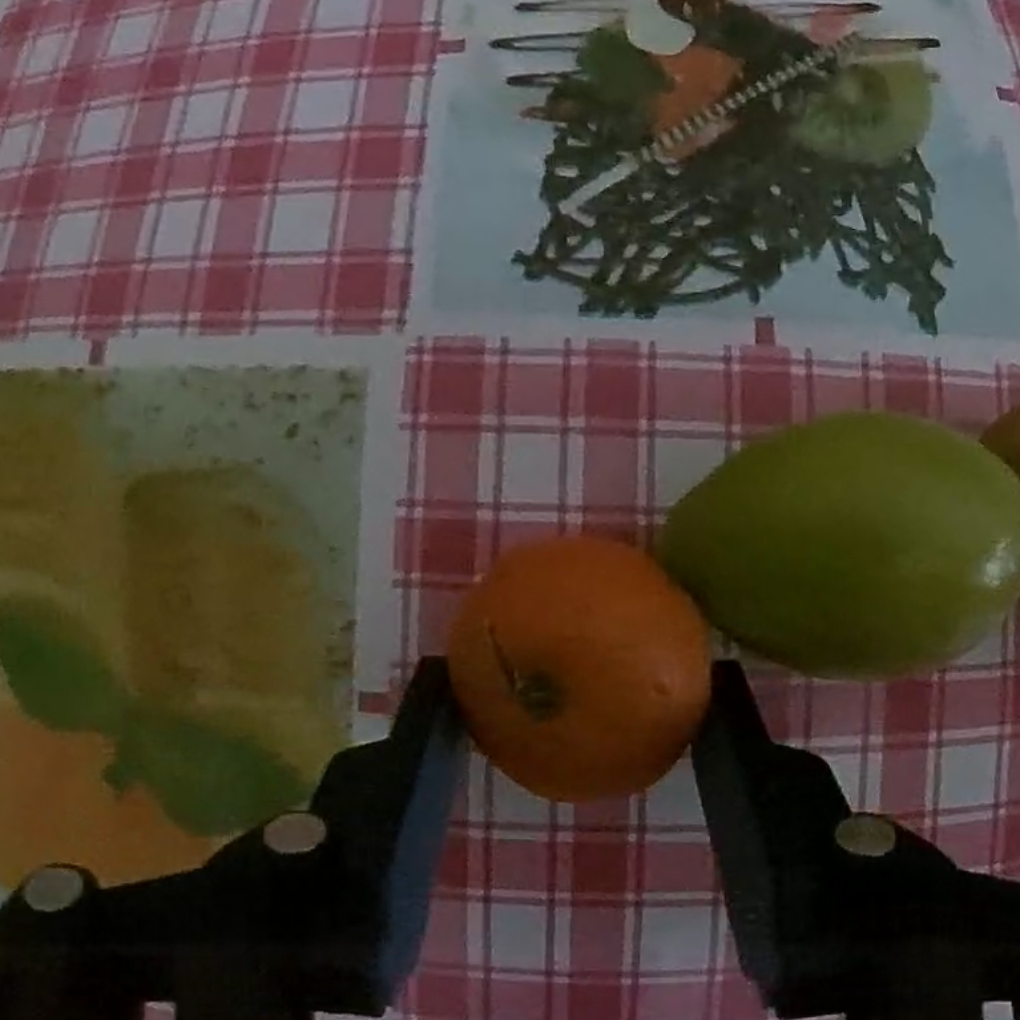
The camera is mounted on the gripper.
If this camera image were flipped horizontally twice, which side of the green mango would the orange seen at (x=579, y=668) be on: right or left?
Left
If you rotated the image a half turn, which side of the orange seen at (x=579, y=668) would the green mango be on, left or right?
Left
